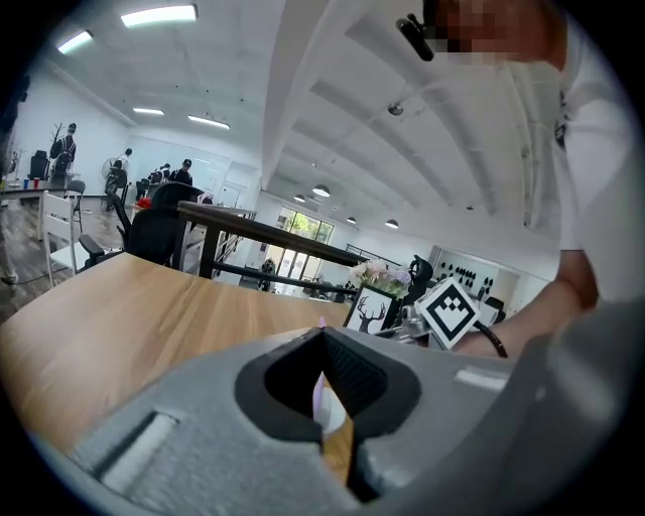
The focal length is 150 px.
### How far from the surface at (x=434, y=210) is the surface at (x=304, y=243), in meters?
6.80 meters

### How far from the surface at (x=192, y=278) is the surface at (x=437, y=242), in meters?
6.98 meters

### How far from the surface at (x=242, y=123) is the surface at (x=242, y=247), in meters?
3.74 meters

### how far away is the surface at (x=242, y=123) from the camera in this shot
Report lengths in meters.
3.33 meters

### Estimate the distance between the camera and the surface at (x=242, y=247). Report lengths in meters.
3.52 meters

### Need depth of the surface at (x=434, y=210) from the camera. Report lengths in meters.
5.31 meters

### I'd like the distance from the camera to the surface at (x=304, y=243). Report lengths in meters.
0.76 meters

